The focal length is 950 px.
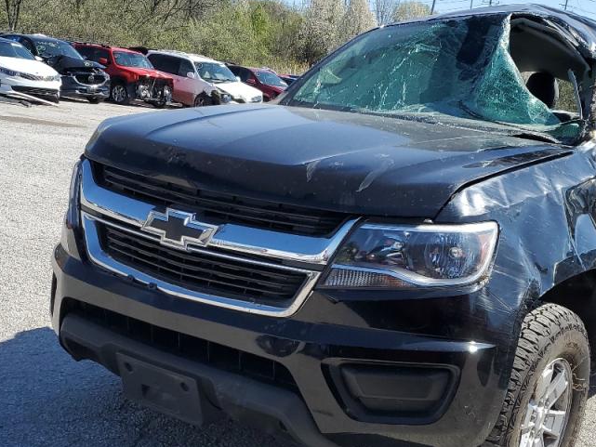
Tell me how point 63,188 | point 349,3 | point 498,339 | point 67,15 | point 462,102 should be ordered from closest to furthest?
1. point 498,339
2. point 462,102
3. point 63,188
4. point 67,15
5. point 349,3

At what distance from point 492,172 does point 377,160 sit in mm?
382

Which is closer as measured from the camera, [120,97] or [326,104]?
[326,104]

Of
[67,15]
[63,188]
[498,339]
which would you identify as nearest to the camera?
[498,339]

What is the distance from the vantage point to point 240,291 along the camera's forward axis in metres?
3.03

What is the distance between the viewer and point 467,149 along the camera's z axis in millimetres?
3391

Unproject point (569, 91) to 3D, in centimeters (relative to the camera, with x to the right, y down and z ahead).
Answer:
(119, -58, 416)

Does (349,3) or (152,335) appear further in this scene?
(349,3)

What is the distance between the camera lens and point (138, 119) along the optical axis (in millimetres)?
3754

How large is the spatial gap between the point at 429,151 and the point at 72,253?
136cm

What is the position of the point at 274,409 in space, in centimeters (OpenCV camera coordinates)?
(-7, 58, 294)

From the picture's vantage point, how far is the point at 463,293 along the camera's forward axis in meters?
2.92

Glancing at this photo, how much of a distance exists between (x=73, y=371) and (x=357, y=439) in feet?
6.40

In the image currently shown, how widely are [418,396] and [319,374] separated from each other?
0.32 meters

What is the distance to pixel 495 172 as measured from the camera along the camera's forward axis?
3125 mm

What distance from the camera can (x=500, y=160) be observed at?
3.28 meters

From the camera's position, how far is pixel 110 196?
11.3ft

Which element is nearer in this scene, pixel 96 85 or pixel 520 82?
pixel 520 82

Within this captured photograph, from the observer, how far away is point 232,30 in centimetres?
5361

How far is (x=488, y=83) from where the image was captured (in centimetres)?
424

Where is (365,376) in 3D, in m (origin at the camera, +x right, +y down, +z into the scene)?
(0.21, 0.48, 2.91)

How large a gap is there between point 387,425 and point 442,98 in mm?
1806

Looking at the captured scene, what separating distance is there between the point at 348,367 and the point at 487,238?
1.99 feet
